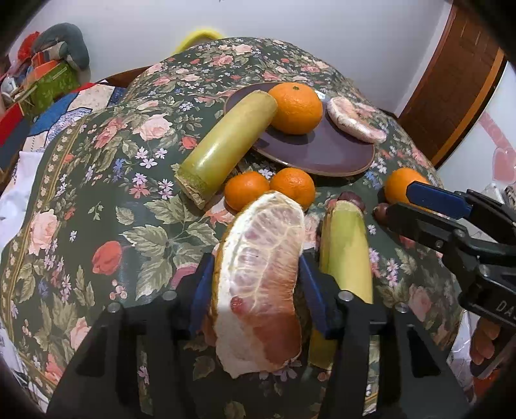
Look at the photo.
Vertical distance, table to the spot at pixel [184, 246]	0.0 cm
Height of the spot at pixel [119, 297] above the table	0.0 cm
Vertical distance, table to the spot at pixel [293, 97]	5.3 cm
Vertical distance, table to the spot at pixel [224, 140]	3.7 cm
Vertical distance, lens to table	12.4 cm
